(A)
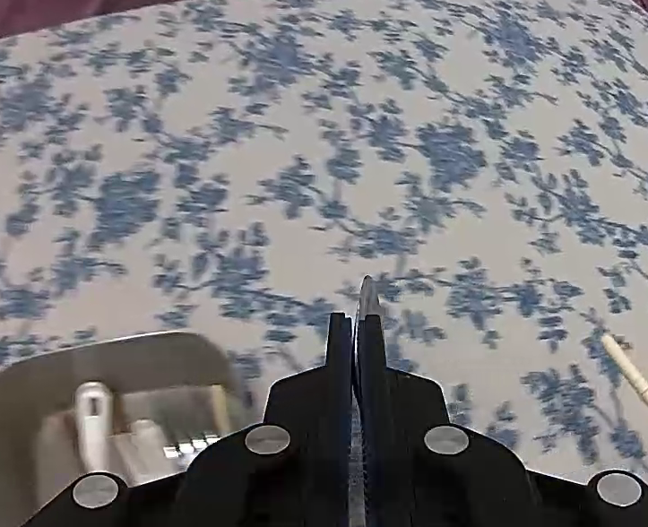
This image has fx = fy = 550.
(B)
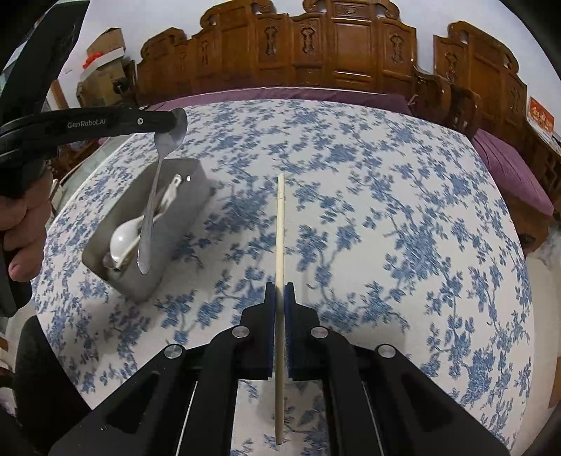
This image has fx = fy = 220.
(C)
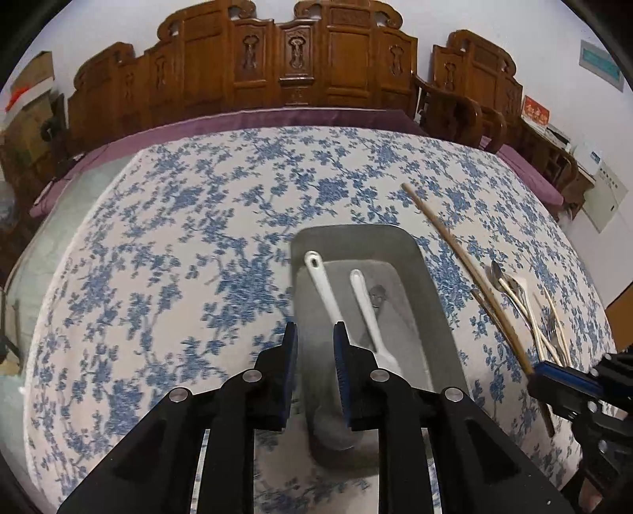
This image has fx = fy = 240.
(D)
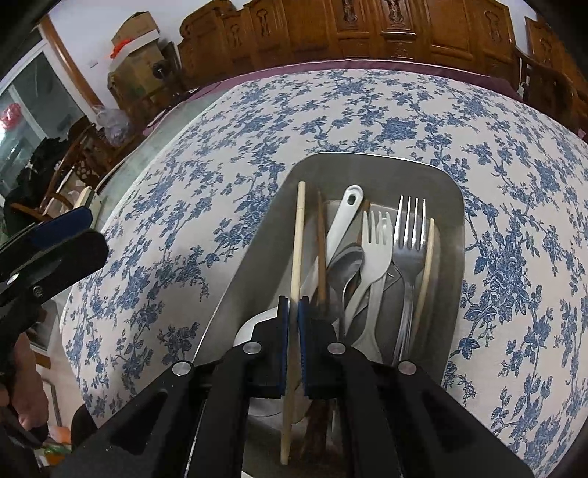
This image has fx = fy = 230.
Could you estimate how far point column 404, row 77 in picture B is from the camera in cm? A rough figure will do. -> 75
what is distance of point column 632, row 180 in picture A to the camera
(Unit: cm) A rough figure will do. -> 37
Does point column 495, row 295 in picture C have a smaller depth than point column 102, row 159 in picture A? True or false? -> true
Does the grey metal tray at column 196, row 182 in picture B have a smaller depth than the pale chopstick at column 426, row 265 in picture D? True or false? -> false
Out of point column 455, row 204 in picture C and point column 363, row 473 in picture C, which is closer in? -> point column 363, row 473 in picture C
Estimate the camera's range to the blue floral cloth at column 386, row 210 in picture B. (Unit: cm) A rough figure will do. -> 26
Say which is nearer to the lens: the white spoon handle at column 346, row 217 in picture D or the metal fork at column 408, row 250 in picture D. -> metal fork
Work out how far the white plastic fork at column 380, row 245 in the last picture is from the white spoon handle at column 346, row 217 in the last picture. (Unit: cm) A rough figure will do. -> 4
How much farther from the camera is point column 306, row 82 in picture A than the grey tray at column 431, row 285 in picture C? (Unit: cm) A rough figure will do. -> 24
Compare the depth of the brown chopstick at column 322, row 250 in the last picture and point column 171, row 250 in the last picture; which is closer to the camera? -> brown chopstick at column 322, row 250 in the last picture
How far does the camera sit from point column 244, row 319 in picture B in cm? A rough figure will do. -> 9
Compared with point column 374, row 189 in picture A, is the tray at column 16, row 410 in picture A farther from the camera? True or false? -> false
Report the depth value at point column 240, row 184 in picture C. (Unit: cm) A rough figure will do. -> 36
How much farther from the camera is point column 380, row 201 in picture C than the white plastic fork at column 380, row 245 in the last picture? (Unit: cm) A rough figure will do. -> 19
